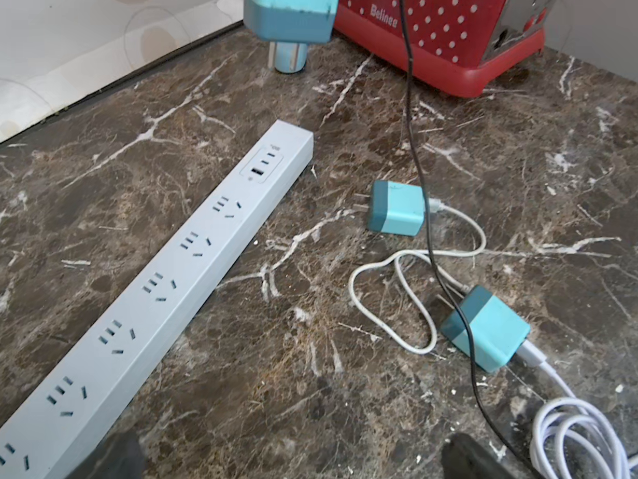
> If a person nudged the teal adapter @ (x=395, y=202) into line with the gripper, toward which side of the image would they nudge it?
Left
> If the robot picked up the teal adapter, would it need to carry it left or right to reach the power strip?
Left
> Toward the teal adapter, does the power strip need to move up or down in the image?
Up
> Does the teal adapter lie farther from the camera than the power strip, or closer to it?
Farther
